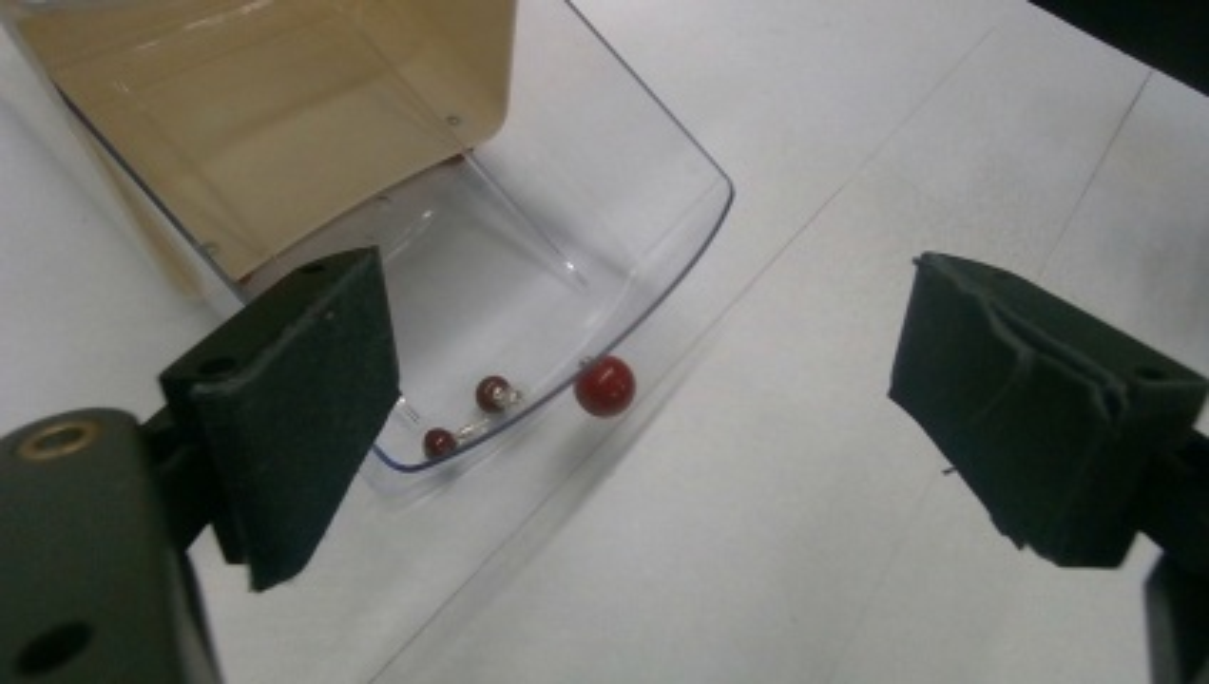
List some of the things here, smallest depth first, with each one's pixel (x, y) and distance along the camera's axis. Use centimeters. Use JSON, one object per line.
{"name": "dark red ball", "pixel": [605, 389], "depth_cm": 16.7}
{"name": "dark red ball", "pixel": [437, 443], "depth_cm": 17.4}
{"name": "dark red ball", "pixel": [491, 394], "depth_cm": 18.8}
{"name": "clear plastic bin", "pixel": [526, 203], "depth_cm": 23.6}

